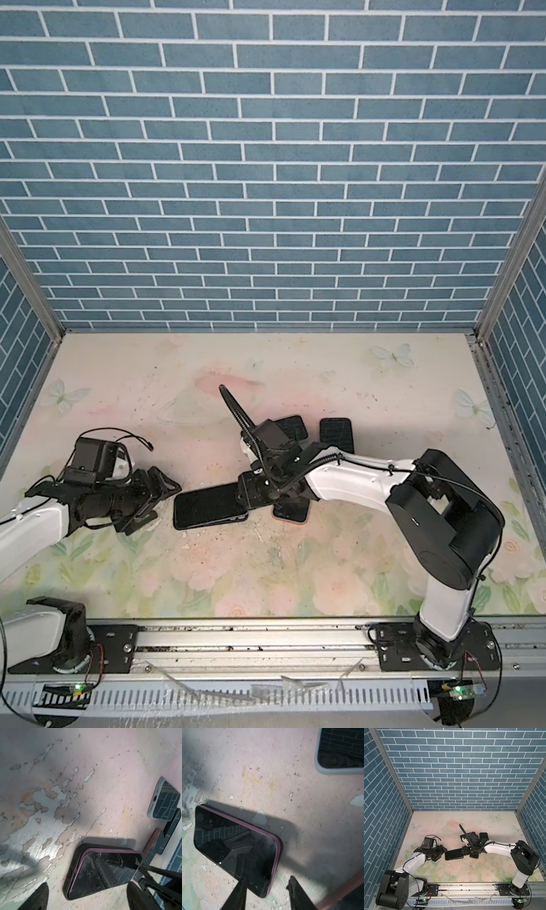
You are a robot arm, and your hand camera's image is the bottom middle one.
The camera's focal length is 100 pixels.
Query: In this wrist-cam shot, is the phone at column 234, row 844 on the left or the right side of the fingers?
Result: Hmm, left.
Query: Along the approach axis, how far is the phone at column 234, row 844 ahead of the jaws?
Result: About 4.4 cm along the axis.
